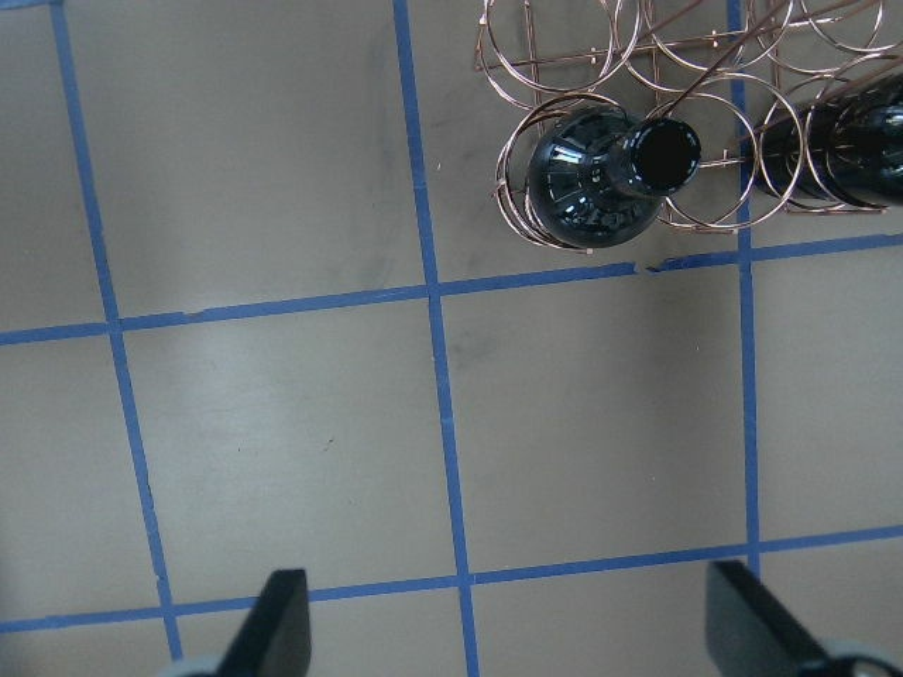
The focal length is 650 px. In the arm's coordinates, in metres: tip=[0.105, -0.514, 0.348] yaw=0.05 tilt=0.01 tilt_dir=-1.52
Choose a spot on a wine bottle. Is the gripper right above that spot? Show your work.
Wine bottle: pixel (603, 169)
Where the gripper would land: (471, 366)
Error right in the picture ~ 0.053 m
Error up in the picture ~ 0.118 m
Picture right, in the arm's axes = (cos(yaw), sin(yaw)) = (cos(0.05), sin(0.05)) = (0.999, 0.050)
Picture up, in the arm's axes = (-sin(yaw), cos(yaw)) = (-0.050, 0.999)
Move = error right * picture right + error up * picture up = 0.053 * (0.999, 0.050) + 0.118 * (-0.050, 0.999) = (0.047, 0.121) m
Goal = tip + move = (0.105, -0.514) + (0.047, 0.121) = (0.152, -0.393) m
Distance to move = sqrt(0.047**2 + 0.121**2) = 0.130 m
Lined up (within 0.02 m)? 0.130 >= 0.02, so no
